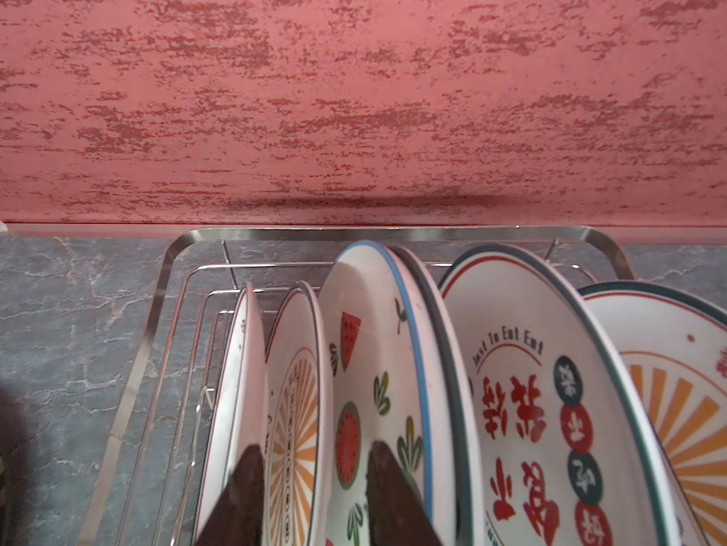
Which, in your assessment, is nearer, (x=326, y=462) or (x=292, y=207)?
(x=326, y=462)

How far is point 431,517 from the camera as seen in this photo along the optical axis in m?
0.116

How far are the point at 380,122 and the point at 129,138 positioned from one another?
0.226 m

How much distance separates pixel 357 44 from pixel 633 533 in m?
0.271

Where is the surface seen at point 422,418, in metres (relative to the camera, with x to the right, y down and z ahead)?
(0.017, 0.041, 0.128)

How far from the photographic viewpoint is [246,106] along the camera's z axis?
30.6 cm

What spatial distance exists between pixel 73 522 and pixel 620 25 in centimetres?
49.6

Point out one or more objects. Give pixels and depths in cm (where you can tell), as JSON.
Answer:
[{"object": "thin plate", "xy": [246, 365]}, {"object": "sunburst plate", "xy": [294, 400]}, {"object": "watermelon plate", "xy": [368, 376], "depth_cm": 17.7}]

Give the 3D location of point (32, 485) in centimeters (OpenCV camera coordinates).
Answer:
(-25.5, 15.3, 28.5)

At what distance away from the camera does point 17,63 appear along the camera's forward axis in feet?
0.865

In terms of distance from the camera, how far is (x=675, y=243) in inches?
16.86

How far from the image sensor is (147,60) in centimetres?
26.8

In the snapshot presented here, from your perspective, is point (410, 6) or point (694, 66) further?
point (694, 66)

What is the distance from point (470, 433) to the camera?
12.6cm

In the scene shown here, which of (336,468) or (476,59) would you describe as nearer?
(336,468)

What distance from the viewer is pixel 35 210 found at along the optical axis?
41.3cm

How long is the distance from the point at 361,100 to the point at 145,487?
1.059 feet

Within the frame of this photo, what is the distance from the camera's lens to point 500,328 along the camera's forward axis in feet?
0.762
